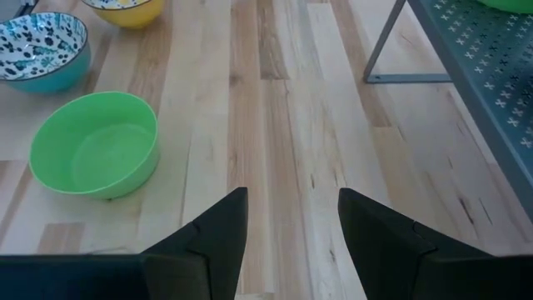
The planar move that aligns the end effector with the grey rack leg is 15.4 cm right and 2.0 cm up.
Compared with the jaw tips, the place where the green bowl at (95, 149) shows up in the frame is higher.
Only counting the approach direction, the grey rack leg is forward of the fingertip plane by 29.4 cm.
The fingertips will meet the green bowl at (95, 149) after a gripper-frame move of 20.7 cm left, 4.8 cm down and 18.9 cm forward.
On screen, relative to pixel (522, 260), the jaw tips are higher.
